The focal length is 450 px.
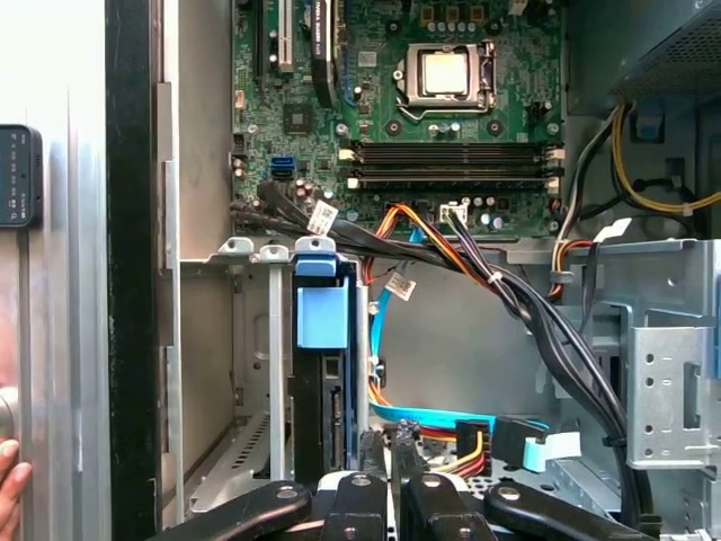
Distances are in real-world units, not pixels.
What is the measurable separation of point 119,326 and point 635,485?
241 millimetres

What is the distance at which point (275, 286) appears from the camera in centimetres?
19.4

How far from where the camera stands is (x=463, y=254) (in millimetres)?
288

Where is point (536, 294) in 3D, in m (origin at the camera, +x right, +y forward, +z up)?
(0.107, 0.269, -0.012)

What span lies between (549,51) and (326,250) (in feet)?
0.855

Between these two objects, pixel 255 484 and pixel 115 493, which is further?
pixel 255 484

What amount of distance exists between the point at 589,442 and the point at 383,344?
0.517 ft

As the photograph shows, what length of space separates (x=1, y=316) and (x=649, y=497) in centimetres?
45.2

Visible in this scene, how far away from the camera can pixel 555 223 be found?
12.94 inches

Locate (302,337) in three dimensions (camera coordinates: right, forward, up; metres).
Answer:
(-0.025, 0.191, -0.027)

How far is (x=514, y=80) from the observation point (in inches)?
12.95

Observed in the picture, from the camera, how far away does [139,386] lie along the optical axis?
0.176 meters

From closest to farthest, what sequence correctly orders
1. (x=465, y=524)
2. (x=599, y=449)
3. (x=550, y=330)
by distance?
1. (x=465, y=524)
2. (x=550, y=330)
3. (x=599, y=449)

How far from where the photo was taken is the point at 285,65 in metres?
0.318

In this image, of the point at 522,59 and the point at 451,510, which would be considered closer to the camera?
the point at 451,510

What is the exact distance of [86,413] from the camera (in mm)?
354

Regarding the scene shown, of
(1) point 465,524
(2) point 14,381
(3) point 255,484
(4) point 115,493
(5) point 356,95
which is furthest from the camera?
(2) point 14,381

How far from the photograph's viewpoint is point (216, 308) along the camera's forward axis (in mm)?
308

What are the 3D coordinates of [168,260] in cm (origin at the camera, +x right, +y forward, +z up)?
(-7.8, 18.1, 0.6)

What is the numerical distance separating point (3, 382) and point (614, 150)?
497mm

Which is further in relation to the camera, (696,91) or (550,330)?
(696,91)

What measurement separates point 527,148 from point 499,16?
10.1 cm

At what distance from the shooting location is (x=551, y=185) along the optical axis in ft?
1.016
